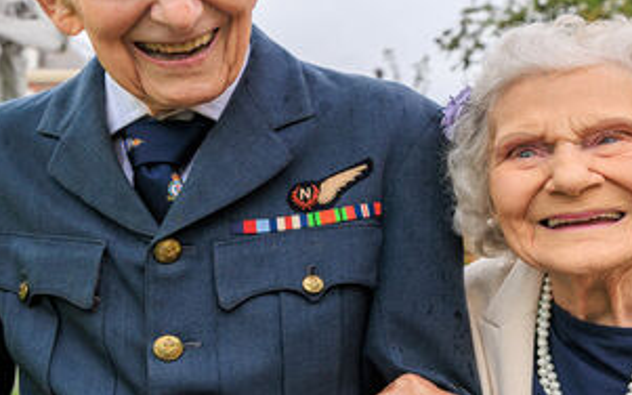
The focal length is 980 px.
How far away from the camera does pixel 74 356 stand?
1.64m

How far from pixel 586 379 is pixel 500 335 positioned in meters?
0.18

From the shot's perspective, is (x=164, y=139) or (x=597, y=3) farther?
(x=597, y=3)

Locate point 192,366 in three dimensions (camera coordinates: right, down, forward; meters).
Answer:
(-0.19, 0.26, 1.54)

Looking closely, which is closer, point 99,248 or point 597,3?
point 99,248

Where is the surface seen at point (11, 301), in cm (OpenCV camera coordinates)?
(-52, 18, 170)

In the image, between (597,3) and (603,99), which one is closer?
(603,99)

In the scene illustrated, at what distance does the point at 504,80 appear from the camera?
1.73 m

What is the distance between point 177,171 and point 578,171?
66 cm

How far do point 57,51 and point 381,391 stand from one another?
25.7ft

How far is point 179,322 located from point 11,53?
9610 mm

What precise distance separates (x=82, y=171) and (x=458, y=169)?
65cm

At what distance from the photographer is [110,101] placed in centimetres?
173

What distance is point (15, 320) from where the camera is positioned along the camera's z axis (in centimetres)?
169

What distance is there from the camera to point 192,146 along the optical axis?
1670 millimetres

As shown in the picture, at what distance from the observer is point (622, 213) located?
1.63m

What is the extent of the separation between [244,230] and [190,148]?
0.57 ft

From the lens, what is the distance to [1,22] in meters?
9.68

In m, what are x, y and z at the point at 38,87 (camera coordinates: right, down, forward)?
(-10.33, -4.10, 37.65)

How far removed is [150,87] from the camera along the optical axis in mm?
1574

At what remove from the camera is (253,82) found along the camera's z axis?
1697 millimetres
